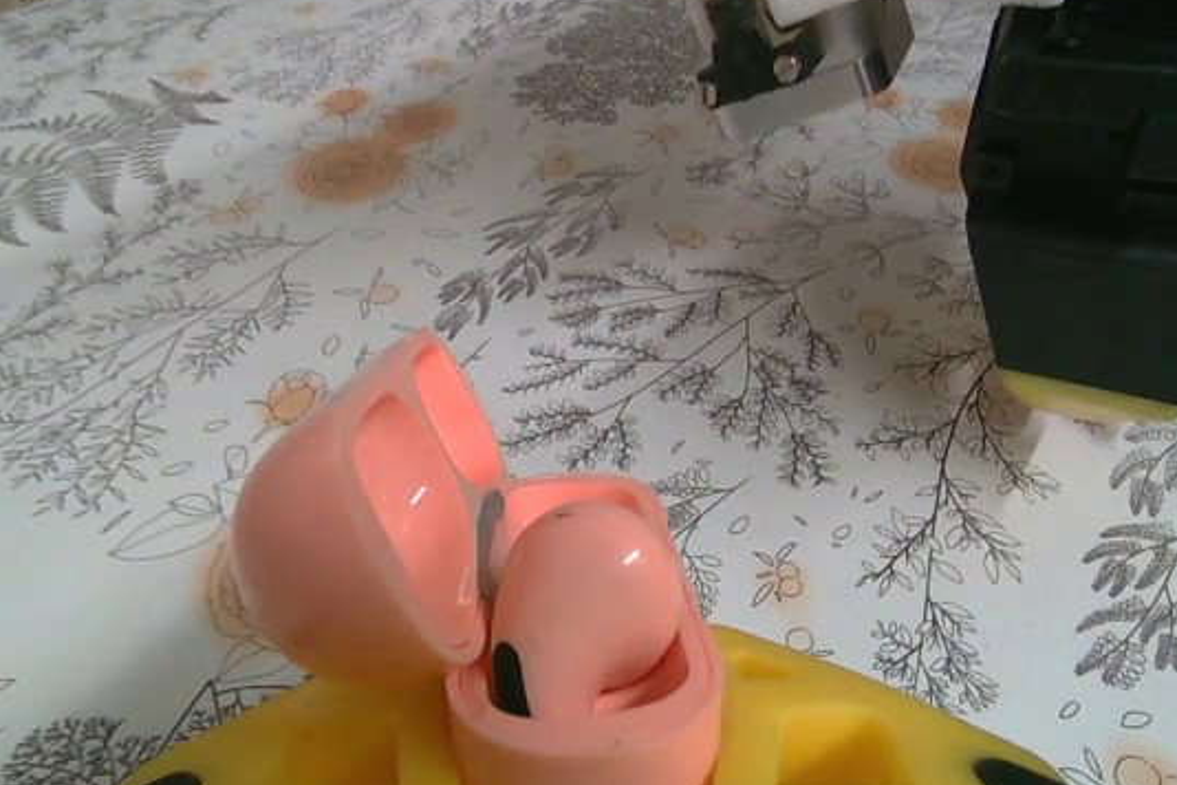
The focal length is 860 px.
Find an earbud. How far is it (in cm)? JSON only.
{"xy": [589, 603], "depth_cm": 6.3}
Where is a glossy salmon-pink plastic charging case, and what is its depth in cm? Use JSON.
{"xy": [369, 514], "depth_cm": 5.5}
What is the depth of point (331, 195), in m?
0.310
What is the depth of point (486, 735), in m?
0.058
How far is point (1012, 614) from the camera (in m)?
0.184
